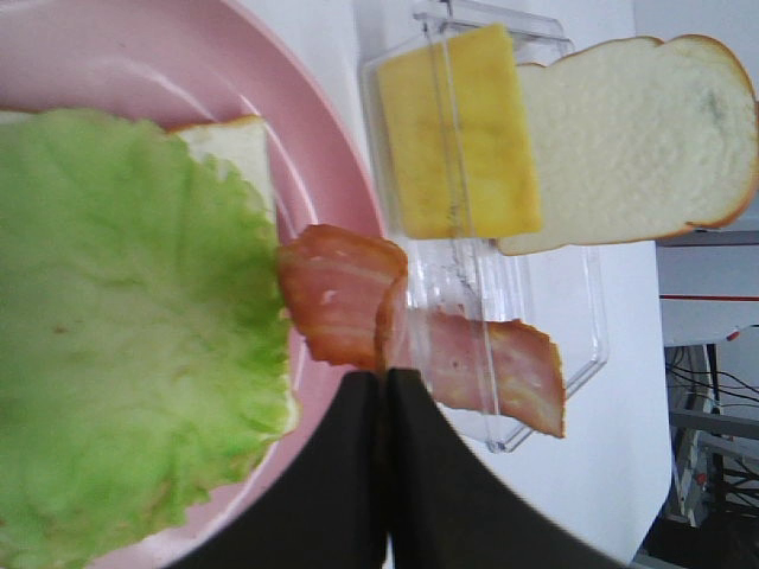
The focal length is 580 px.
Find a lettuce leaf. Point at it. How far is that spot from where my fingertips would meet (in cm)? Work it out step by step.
Where the fingertips would meet: at (376, 412), depth ≈ 12.1 cm
Lettuce leaf: at (146, 397), depth ≈ 16.1 cm
Forward = object depth − fingertip depth = 16.1 − 12.1 = 4.0 cm
Right of the fingertips ≈ -6.3 cm
Down from the fingertips ≈ 0.6 cm
Distance = √(forward² + right² + down²) = √(4.0² + (-6.3)² + 0.6²) = 7.5 cm
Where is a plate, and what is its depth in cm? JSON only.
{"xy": [170, 62], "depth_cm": 18.6}
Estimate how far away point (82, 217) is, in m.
0.15
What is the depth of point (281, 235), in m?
0.22
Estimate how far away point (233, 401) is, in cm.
18.3
